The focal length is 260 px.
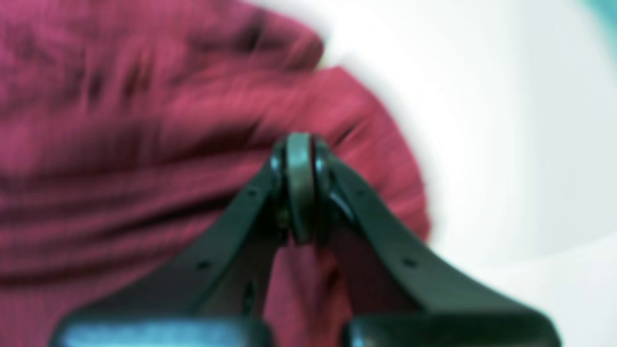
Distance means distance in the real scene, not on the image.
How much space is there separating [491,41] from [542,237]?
161mm

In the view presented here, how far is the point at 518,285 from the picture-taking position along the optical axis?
0.175m

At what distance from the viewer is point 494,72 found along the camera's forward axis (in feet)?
0.700

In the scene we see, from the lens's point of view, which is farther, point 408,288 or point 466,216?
point 466,216

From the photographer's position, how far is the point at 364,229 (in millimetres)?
68

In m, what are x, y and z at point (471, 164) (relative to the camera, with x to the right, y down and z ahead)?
(0.119, -0.007, 0.192)

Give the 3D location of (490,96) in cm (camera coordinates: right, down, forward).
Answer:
(14.3, -6.1, 20.8)

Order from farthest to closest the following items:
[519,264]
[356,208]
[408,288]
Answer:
[519,264]
[356,208]
[408,288]

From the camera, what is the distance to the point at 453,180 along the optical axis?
0.186 m

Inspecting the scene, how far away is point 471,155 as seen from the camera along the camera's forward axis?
0.194 metres

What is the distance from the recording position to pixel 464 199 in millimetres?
184

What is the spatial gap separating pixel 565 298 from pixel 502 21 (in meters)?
0.222

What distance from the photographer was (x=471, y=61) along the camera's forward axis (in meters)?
0.213

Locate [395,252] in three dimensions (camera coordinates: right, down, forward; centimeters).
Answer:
(2.0, 1.8, 6.0)

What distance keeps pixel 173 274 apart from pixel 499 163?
22.4 cm

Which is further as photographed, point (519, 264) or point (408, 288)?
point (519, 264)

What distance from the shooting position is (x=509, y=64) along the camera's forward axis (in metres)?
0.217

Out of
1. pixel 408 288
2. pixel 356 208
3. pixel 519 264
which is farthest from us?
pixel 519 264

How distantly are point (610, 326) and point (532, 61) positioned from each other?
20.7cm

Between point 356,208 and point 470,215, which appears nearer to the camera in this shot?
point 356,208

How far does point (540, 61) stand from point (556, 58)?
1.8 cm

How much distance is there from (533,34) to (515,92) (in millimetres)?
64

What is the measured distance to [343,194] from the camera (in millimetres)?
83
